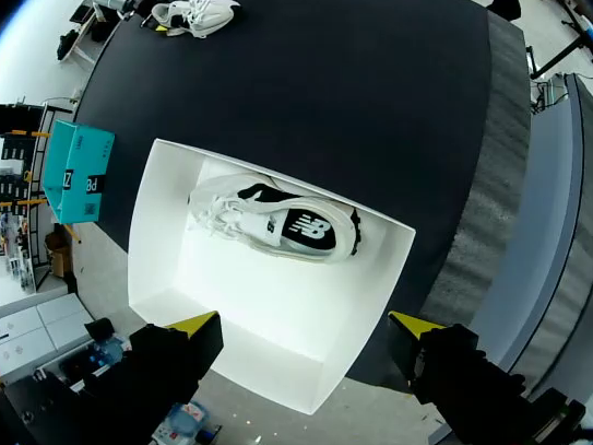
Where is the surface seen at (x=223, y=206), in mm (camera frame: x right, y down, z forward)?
(-108, -25, 330)

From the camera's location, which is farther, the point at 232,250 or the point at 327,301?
the point at 232,250

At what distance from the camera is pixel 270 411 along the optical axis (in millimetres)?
1351

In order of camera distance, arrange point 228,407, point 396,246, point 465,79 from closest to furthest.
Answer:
point 396,246 < point 465,79 < point 228,407

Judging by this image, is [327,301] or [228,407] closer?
[327,301]

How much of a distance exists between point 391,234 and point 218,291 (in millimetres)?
340

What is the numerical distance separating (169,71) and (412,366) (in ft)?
2.331

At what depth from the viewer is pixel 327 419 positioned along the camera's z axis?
1.222 metres

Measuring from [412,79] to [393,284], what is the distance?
0.358 m

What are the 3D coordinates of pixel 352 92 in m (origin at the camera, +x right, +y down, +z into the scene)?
(0.095, -0.229, 0.351)

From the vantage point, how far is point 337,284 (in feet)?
1.232

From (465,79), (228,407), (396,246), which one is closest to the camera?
(396,246)

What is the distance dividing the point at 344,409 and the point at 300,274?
147.2 centimetres

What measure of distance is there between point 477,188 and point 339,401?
1.545m

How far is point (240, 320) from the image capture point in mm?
426

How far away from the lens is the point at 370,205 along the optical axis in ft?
1.175

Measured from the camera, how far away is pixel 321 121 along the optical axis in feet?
1.208

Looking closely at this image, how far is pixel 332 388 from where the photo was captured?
0.250m

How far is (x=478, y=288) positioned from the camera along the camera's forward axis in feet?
1.032

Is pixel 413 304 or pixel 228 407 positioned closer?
pixel 413 304

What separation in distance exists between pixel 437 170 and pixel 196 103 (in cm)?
50.1

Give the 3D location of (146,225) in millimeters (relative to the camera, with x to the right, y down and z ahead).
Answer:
(-258, 4, 338)

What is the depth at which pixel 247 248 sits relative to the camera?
411 millimetres
